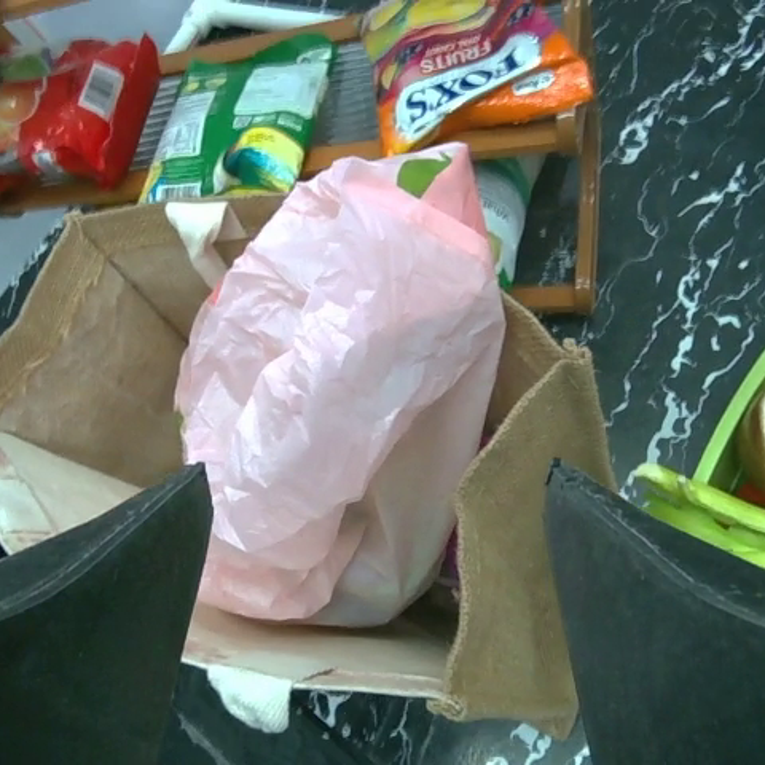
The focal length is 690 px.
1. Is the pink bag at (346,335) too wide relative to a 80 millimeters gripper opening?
Yes.
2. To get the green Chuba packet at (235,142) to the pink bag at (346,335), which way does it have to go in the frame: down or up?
down
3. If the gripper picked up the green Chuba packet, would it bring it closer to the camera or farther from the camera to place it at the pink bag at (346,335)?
closer
